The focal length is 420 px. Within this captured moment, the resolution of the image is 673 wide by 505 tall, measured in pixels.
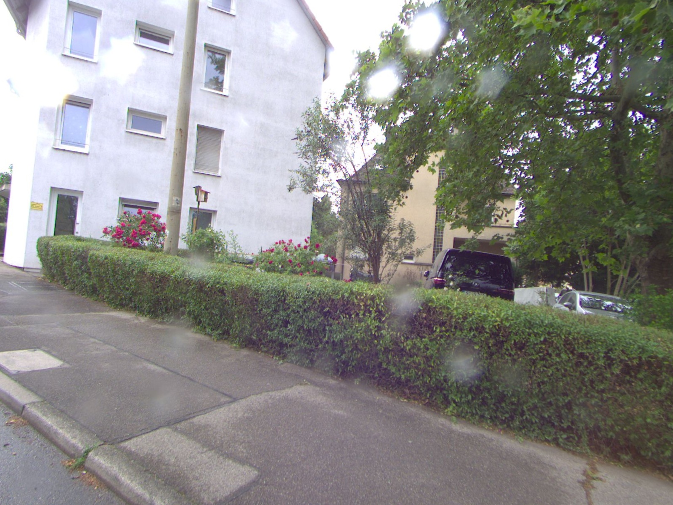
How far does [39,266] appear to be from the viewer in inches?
472

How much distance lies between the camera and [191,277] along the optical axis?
6.15 meters

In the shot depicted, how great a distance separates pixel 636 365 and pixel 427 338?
1632mm

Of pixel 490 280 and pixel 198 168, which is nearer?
pixel 490 280

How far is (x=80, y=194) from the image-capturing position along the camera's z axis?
499 inches

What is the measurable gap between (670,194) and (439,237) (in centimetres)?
1962

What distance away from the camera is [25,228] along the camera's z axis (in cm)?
1211

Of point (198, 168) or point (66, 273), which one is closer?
point (66, 273)

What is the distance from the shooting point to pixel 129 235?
31.5ft

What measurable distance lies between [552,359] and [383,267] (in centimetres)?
387

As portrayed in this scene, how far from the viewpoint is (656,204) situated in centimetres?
710

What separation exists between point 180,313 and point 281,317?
226cm

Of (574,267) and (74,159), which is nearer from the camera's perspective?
(74,159)

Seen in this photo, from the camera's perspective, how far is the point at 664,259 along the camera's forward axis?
25.3ft

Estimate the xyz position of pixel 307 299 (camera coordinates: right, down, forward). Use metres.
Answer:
(-0.34, 0.54, 4.89)

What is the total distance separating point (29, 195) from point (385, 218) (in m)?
11.3

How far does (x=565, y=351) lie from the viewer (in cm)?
340

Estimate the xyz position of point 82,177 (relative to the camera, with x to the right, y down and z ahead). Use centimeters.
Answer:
(-775, -219, 1251)

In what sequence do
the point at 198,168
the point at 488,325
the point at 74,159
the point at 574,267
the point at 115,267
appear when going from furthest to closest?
the point at 574,267
the point at 198,168
the point at 74,159
the point at 115,267
the point at 488,325

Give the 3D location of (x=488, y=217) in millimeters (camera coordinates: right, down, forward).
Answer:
(2725, -590, 7535)

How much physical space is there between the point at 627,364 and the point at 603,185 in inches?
154

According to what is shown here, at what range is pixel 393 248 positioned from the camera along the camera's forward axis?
7.30 meters

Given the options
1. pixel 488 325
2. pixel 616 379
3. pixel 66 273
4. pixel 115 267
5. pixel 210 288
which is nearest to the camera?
pixel 616 379
